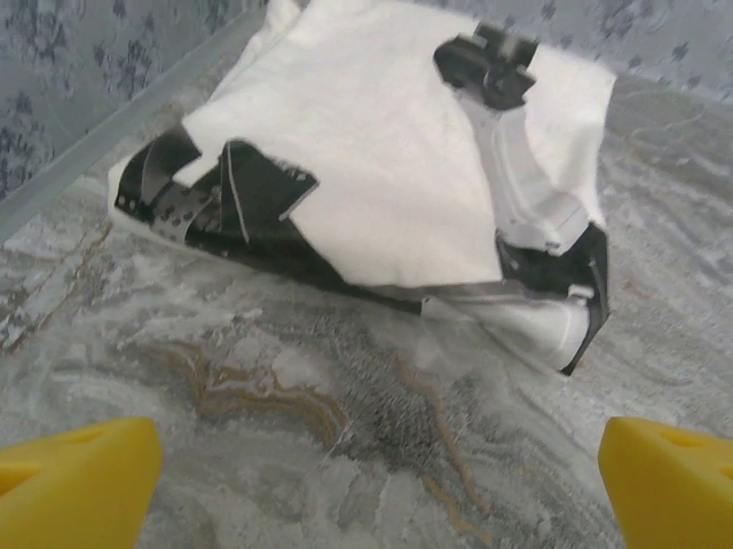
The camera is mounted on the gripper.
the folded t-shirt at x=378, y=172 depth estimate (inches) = 7
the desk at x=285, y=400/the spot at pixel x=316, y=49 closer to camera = desk at x=285, y=400
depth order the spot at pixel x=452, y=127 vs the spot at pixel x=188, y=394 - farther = spot at pixel x=452, y=127
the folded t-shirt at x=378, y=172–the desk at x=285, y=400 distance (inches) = 4
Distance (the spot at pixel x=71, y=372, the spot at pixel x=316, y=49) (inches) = 8
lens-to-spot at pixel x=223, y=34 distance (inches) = 15
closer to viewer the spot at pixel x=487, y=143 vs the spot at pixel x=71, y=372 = spot at pixel x=71, y=372
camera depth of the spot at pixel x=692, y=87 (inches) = 15
